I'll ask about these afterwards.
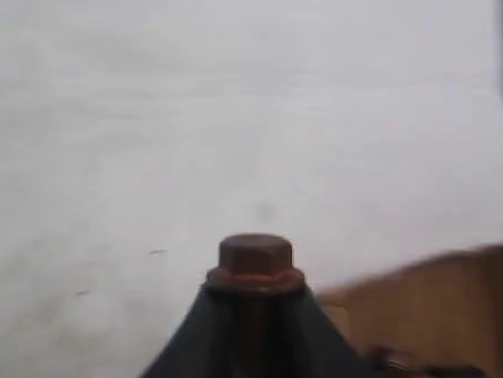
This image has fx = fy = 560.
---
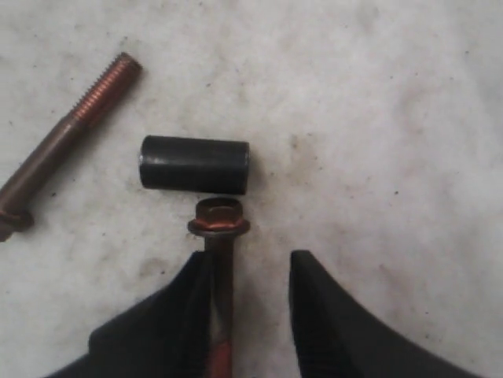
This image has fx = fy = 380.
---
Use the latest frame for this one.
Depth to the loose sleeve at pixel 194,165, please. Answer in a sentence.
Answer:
I'd say 0.119 m.
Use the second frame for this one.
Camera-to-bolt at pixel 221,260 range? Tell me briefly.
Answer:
About 0.124 m.
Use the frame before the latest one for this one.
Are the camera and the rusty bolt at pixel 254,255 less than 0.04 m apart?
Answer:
No
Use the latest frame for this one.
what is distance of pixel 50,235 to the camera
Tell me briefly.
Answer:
About 0.135 m from the camera.
